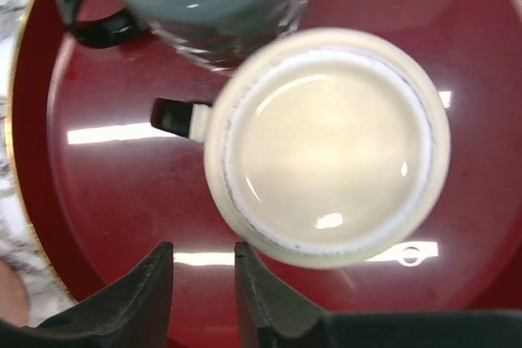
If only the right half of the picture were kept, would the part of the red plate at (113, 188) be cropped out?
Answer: Yes.
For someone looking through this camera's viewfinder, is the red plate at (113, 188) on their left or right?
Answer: Left.
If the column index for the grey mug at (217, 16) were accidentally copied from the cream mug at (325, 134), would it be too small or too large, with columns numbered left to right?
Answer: Too large.
